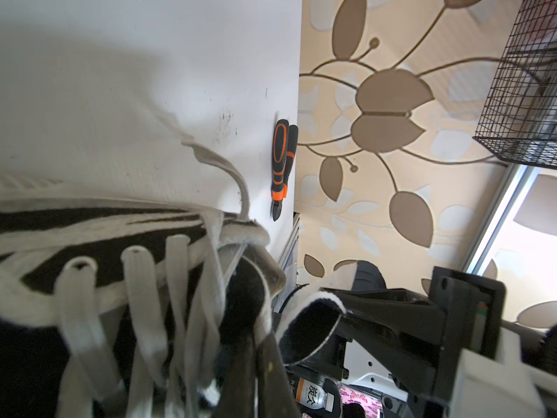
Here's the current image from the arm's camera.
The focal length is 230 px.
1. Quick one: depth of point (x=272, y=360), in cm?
In camera coordinates, point (x=272, y=360) has a depth of 7.5 centimeters.
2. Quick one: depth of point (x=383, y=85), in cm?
In camera coordinates, point (x=383, y=85) has a depth of 47.3 centimeters.
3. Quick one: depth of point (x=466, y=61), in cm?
In camera coordinates, point (x=466, y=61) has a depth of 42.5 centimeters.
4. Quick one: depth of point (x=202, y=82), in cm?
In camera coordinates, point (x=202, y=82) has a depth of 17.7 centimeters.
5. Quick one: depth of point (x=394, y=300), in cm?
In camera coordinates, point (x=394, y=300) has a depth of 19.8 centimeters.
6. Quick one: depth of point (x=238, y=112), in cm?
In camera coordinates, point (x=238, y=112) has a depth of 24.0 centimeters.
